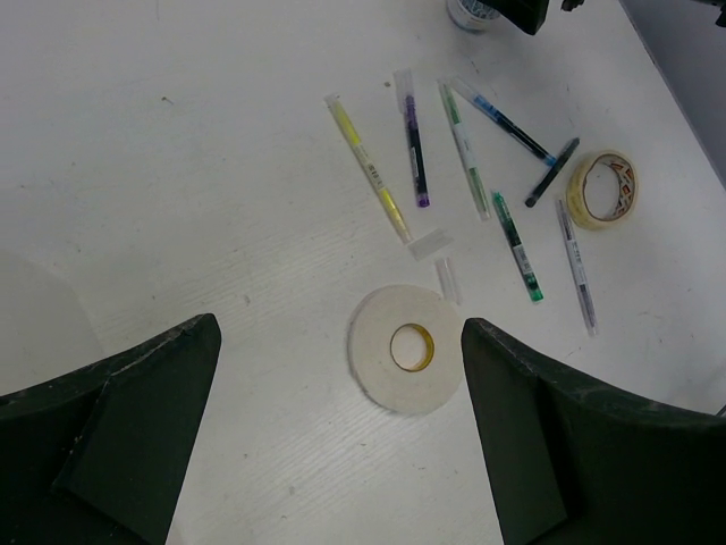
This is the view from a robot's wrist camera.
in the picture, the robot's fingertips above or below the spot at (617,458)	above
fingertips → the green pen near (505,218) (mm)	349
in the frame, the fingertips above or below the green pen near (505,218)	below
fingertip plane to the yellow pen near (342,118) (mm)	293
